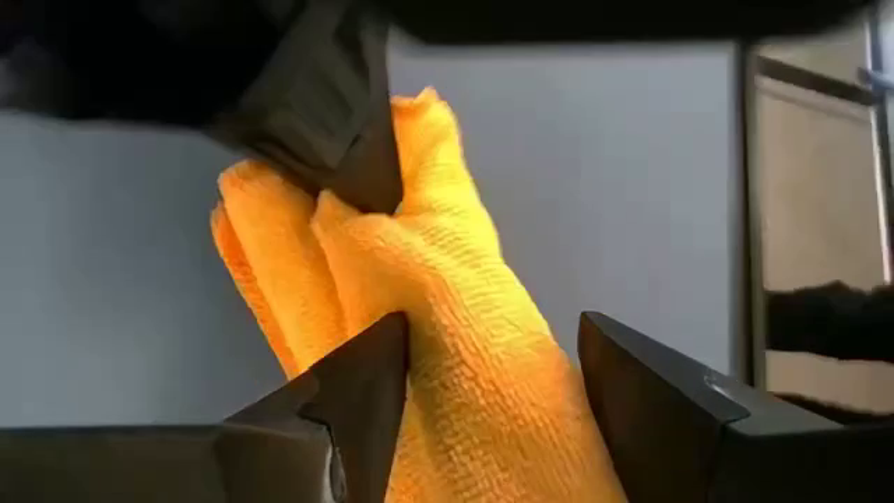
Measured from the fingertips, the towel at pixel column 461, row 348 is 12 millimeters away.
